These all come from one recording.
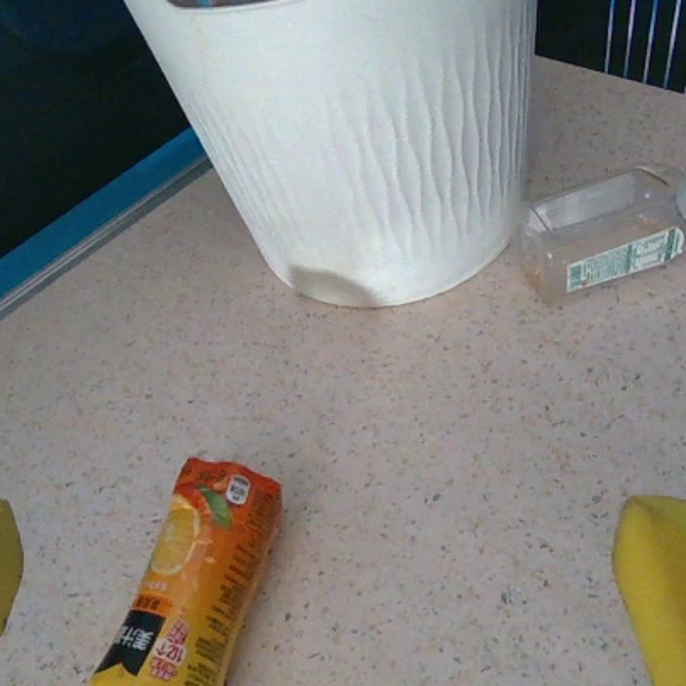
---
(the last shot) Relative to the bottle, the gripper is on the left.
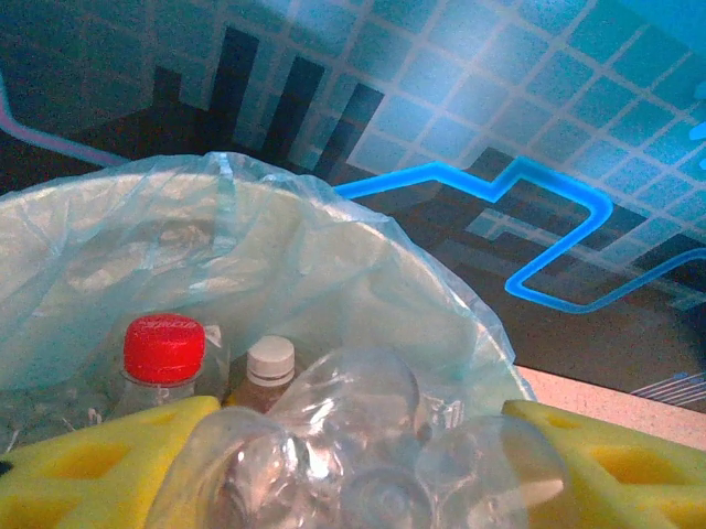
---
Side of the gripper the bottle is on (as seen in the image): left
